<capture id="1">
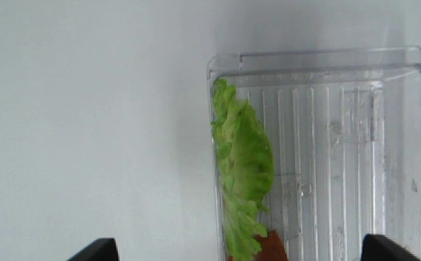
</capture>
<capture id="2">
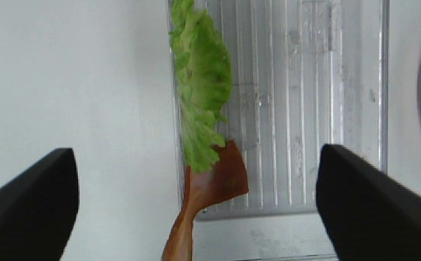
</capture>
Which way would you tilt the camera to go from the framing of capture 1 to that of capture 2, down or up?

Down

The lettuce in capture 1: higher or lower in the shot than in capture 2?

Lower

